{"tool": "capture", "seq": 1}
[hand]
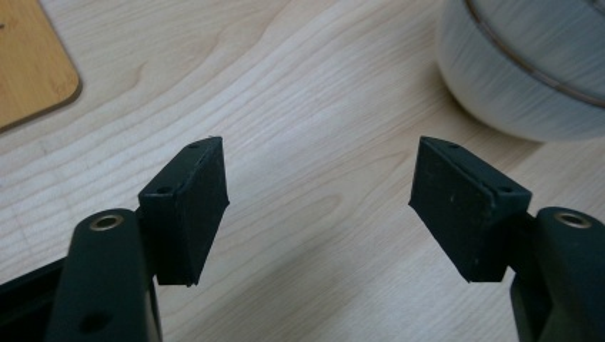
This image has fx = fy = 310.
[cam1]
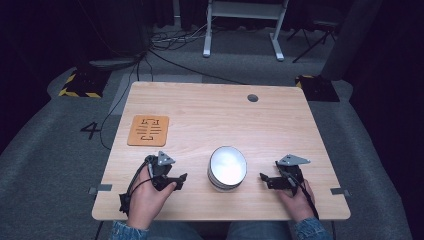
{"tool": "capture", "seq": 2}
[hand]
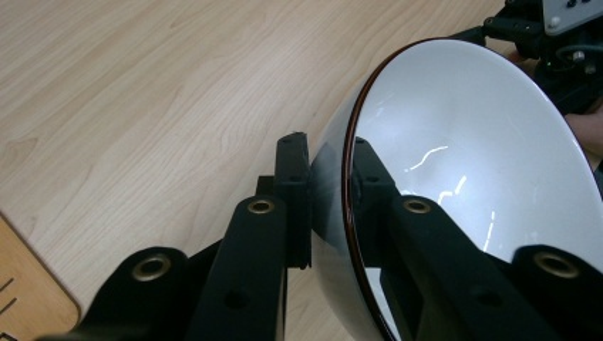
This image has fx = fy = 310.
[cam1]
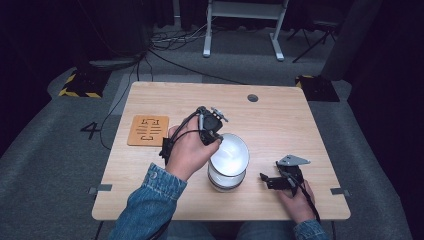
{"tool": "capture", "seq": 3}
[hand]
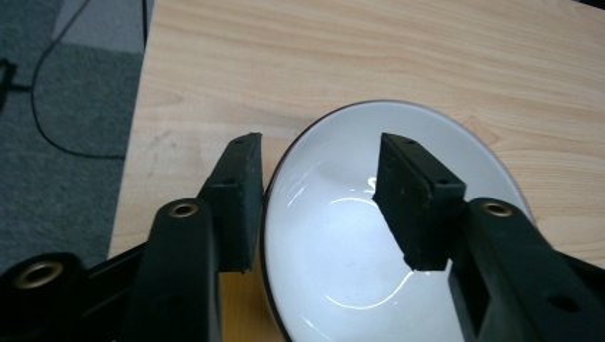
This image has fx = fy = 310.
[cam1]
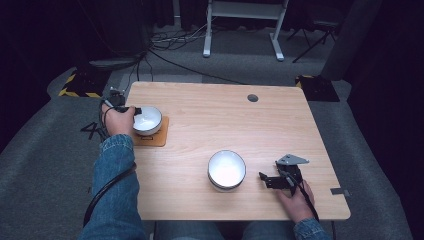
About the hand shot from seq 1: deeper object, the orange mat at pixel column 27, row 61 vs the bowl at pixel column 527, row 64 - the orange mat
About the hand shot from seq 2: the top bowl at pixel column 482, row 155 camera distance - 172 mm
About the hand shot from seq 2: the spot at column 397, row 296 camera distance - 75 mm
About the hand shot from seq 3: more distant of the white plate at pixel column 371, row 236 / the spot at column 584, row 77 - the spot at column 584, row 77
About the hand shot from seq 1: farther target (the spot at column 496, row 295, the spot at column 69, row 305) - the spot at column 496, row 295
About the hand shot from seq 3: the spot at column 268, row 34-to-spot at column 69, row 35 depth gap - 601 mm
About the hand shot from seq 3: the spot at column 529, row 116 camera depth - 254 mm
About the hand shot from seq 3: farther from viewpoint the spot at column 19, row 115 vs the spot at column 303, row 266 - the spot at column 19, row 115
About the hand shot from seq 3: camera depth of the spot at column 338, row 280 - 160 mm
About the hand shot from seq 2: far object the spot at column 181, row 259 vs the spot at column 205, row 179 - the spot at column 205, row 179
